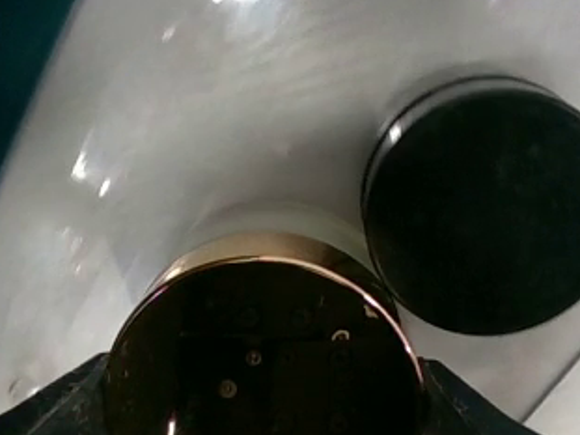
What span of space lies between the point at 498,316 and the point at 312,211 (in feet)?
0.157

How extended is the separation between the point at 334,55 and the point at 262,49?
15 mm

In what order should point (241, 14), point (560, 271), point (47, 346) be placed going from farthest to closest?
point (47, 346) > point (241, 14) > point (560, 271)

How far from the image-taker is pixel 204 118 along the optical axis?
16.3 centimetres

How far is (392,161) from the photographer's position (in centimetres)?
13.6

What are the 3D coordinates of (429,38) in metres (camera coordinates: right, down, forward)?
(0.029, -0.036, 0.154)

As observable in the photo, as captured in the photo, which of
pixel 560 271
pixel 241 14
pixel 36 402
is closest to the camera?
pixel 36 402

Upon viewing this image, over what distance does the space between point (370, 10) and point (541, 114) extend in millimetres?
45

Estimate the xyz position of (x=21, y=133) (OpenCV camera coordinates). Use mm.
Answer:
(-61, -19, 167)

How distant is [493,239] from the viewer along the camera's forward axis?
13.5 centimetres

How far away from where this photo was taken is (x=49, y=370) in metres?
0.184

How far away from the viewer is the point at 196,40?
0.158 m

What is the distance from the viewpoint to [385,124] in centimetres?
15.9

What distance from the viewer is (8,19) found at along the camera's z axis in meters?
0.158

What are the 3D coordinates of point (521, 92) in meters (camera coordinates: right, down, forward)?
(0.040, -0.021, 0.128)

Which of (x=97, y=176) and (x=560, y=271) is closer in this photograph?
(x=560, y=271)

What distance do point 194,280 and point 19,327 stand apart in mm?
77

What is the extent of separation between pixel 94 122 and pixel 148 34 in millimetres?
23

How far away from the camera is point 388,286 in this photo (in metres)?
0.144

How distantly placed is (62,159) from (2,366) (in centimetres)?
5.8

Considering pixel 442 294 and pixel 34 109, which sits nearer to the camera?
pixel 442 294

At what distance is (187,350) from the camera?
0.128 metres
